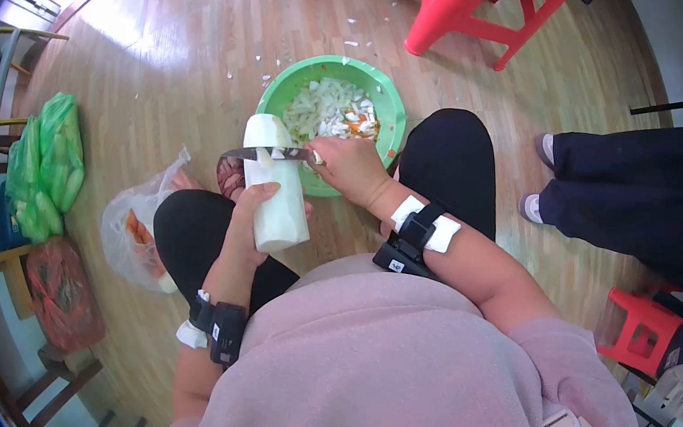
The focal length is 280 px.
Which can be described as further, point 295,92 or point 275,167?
point 295,92

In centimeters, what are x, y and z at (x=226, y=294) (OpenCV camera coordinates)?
(-13.3, 9.2, 29.2)

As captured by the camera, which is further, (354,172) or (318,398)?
(354,172)

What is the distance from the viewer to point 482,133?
1.144ft

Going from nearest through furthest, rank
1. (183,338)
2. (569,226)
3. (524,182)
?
1. (183,338)
2. (569,226)
3. (524,182)

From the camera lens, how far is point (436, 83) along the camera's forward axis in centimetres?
73.8

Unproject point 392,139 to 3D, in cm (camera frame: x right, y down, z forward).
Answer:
(11.8, -17.5, 63.4)

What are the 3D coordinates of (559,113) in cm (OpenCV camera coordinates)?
(81.0, -38.7, 76.8)

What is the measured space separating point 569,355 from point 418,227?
0.702ft

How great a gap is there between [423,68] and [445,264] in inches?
26.10

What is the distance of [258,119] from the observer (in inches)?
13.24

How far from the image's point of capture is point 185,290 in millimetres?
328

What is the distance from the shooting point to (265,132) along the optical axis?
0.327m

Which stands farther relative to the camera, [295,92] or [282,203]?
[295,92]

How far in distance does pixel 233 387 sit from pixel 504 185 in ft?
2.925

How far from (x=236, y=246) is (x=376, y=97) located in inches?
20.86

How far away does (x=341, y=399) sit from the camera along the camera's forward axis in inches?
6.10

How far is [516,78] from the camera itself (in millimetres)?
745

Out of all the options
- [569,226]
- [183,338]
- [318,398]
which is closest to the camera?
[318,398]

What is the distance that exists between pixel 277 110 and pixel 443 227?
52.6 centimetres

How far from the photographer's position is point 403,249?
0.337 m

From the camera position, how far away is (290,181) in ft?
1.047

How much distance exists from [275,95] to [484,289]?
1.940ft
